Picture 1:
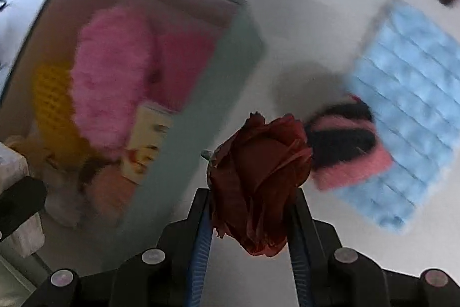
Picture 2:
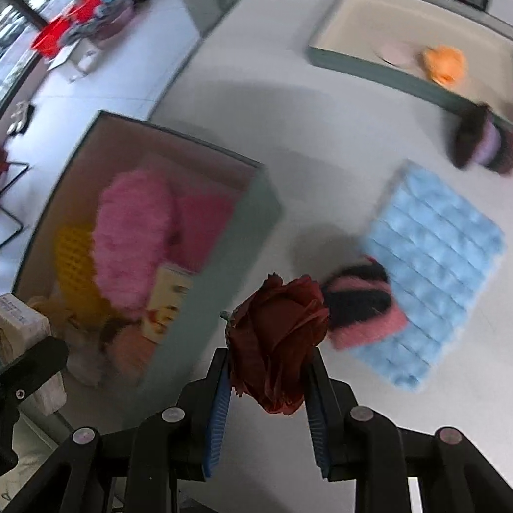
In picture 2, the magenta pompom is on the left.
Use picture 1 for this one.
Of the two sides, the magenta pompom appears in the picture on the left.
